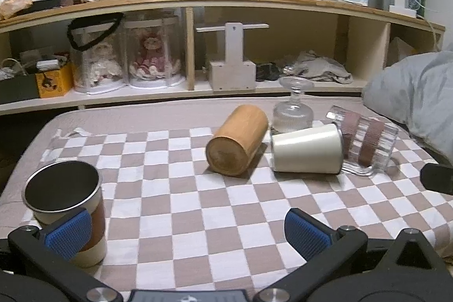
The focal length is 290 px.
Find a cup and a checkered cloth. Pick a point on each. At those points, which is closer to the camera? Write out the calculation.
Cup: at (309, 150), depth ≈ 40.5 cm
Checkered cloth: at (185, 226), depth ≈ 35.9 cm
Comparison: 35.9 < 40.5
Answer: checkered cloth
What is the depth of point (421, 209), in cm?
33.5
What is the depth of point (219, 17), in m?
1.002
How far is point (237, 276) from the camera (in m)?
0.288
